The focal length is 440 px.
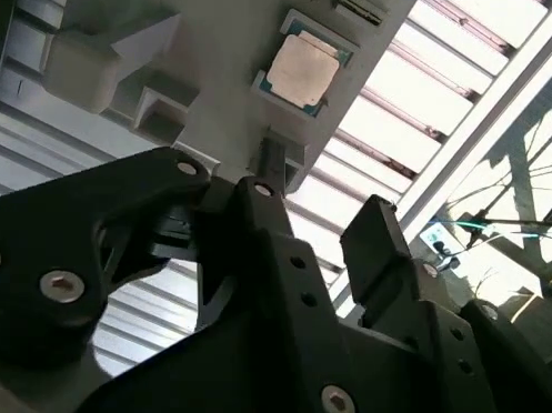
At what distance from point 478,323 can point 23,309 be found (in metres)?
0.100

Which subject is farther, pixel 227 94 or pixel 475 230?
pixel 475 230

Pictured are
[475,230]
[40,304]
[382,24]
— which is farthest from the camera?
[475,230]

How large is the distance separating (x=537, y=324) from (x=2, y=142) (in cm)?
166.5

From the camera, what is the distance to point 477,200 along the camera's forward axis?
50.94 inches

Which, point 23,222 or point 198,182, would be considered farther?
point 198,182

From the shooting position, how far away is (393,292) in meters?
0.122

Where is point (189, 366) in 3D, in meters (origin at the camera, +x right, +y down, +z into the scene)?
(-0.013, 0.025, 0.069)

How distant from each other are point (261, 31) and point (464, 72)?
15.7 cm

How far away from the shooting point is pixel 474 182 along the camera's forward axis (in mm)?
1267

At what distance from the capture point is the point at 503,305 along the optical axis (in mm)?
1448

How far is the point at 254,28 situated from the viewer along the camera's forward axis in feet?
1.044

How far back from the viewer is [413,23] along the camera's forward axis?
315 mm

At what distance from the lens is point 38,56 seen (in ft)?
1.133

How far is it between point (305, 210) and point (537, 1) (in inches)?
9.36

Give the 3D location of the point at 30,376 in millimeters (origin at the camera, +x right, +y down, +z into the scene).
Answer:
(-34, 24, 62)

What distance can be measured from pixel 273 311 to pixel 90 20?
1.048 feet

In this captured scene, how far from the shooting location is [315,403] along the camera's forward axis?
61mm

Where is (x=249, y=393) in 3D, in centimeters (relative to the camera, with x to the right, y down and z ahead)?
(-0.4, 3.0, 6.9)

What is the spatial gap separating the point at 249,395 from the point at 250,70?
0.296 meters

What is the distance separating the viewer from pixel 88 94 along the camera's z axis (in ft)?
0.680

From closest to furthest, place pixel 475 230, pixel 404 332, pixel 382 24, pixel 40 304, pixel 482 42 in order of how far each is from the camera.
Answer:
pixel 40 304 → pixel 404 332 → pixel 382 24 → pixel 482 42 → pixel 475 230

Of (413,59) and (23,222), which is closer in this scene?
(23,222)
